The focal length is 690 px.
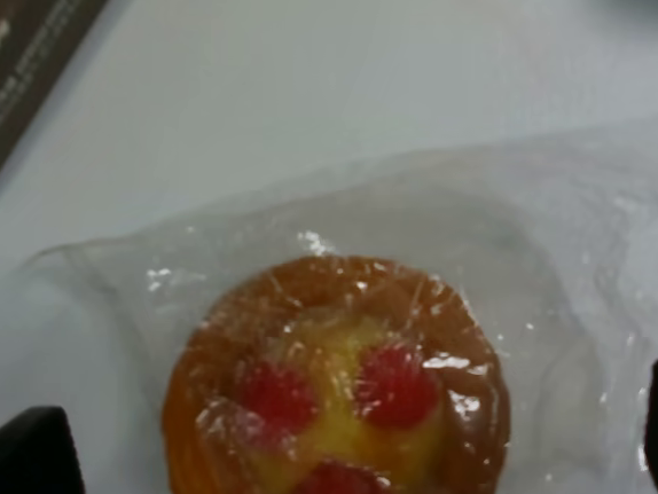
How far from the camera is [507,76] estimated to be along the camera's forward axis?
17.4cm

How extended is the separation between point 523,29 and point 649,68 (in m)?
0.03

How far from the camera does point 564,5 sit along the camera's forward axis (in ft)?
0.57

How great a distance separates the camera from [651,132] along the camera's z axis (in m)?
0.17

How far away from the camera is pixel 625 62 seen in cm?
17.3

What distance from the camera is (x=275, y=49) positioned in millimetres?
178

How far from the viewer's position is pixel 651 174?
0.561ft

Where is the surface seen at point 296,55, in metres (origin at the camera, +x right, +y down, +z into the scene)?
(-0.008, -0.049, 0.177)

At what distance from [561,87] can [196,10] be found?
0.09 meters

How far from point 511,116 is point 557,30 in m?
0.03

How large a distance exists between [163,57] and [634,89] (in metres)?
0.12

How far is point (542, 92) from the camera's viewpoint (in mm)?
173

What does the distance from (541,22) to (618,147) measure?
1.44 inches

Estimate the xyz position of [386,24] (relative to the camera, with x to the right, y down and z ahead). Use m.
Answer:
(0.015, -0.056, 0.176)

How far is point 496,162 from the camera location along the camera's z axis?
172 millimetres

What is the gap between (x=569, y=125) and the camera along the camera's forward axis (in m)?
0.17

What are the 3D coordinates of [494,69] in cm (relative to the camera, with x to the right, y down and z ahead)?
(4.1, -4.4, 17.4)
